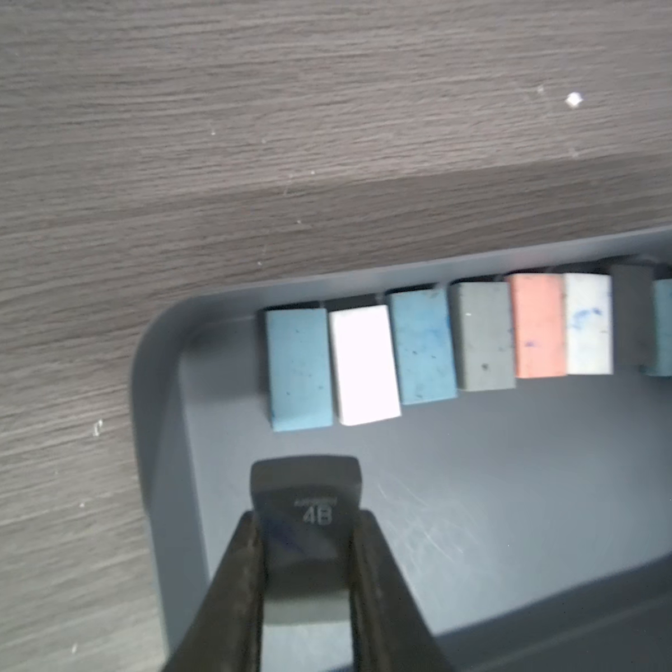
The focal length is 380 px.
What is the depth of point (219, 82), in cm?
15.5
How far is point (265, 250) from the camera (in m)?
0.16
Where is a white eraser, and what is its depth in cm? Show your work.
Location: (363, 358)
Edges: (356, 308), (370, 422)
Size in the image = √((370 - 356)² + (422 - 308)²) = 115 px
Real size ≈ 4.4 cm
Distance = focal length × real size / size in the image = 380 × 4.4 / 115 = 14.5 cm
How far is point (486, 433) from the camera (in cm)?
17.5
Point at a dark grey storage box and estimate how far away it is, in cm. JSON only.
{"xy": [595, 512], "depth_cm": 18.7}
